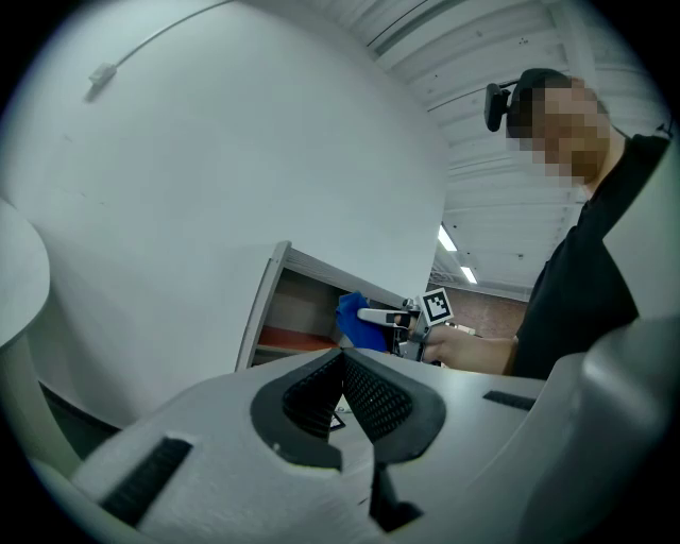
Question: How much larger is the depth of point (356, 163) than that of point (224, 227)? A rough figure will do. Don't use digits.
Answer: Two hundred eighteen millimetres

Question: How much larger is the depth of point (392, 295) than that of point (285, 237)? A rough figure will do. Don't use digits.
Answer: Two hundred ninety-four millimetres

Question: How much larger is the depth of point (361, 268) than that of point (334, 270)? A rough figure will do. Don't use digits.
Answer: Ninety-four millimetres

Question: point (290, 335) further than 300 millimetres from cam
Return a boolean.
Answer: True

